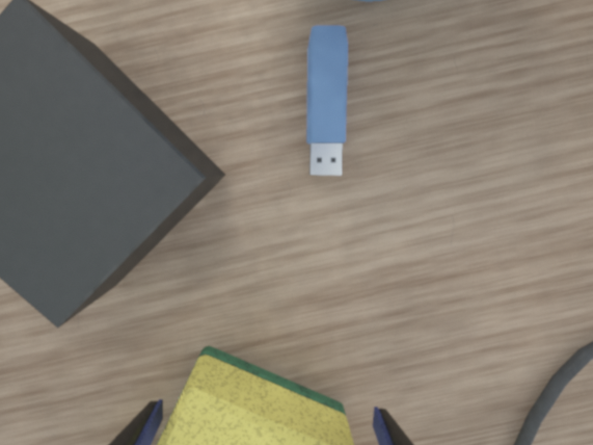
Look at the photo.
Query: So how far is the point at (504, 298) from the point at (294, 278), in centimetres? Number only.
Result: 8.9
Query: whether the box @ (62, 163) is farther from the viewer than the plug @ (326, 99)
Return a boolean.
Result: false
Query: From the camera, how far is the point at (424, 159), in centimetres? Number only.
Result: 13.4
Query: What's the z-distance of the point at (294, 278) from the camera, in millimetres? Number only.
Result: 139
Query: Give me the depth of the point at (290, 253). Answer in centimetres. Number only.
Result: 13.7
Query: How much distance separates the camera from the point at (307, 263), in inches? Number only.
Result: 5.5
